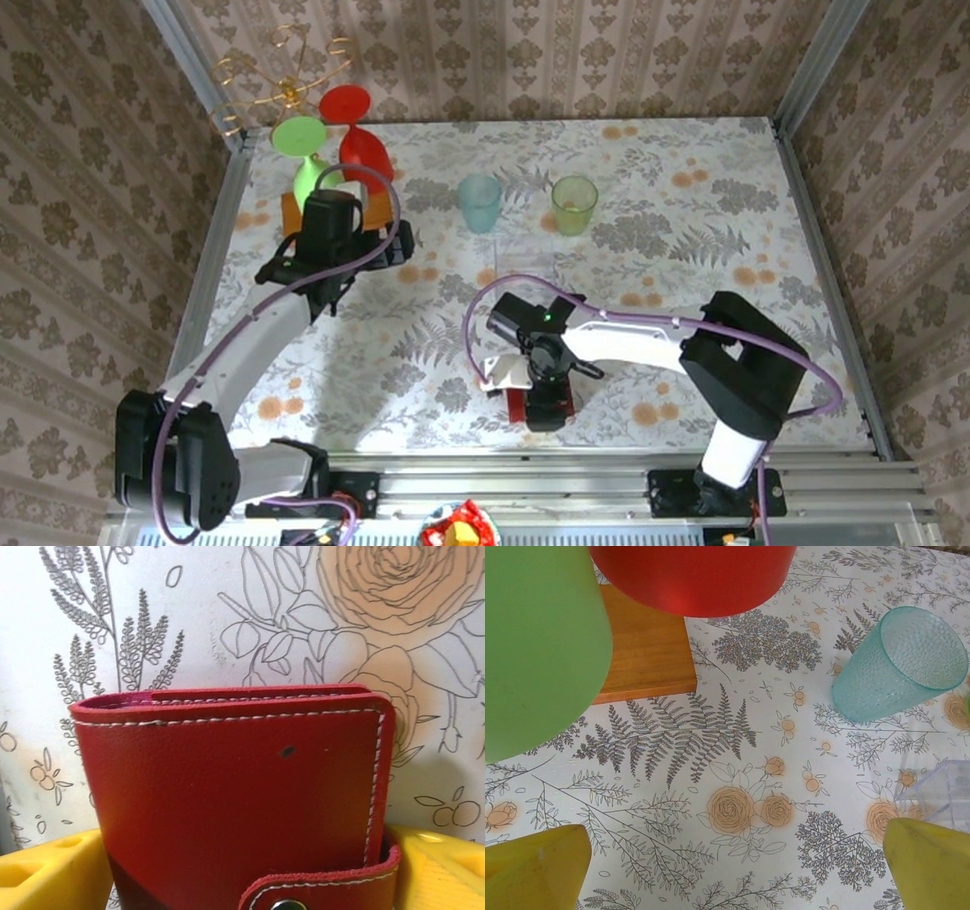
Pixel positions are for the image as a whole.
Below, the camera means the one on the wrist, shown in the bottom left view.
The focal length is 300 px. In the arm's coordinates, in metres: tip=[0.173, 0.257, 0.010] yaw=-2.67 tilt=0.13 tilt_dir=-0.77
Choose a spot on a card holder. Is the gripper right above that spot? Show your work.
Card holder: at (235, 804)
Going straight down, the gripper lands at: (248, 840)
Offset right in the picture ≈ -0.002 m
Offset up in the picture ≈ 0.027 m
Picture right, in the arm's axes = (cos(yaw), sin(yaw)) = (cos(-2.67), sin(-2.67)) = (-0.891, -0.454)
Picture up, in the arm's axes = (-sin(yaw), cos(yaw)) = (0.454, -0.891)
Move = offset right × picture right + offset up × picture up = -0.002 × (-0.891, -0.454) + 0.027 × (0.454, -0.891) = (0.014, -0.023) m
Target = tip + move = (0.173, 0.257) + (0.014, -0.023) = (0.187, 0.234) m
Length of the move = √(0.014² + (-0.023)²) = 0.027 m
Lined up (within 0.02 m)? 0.027 ≥ 0.02, so no
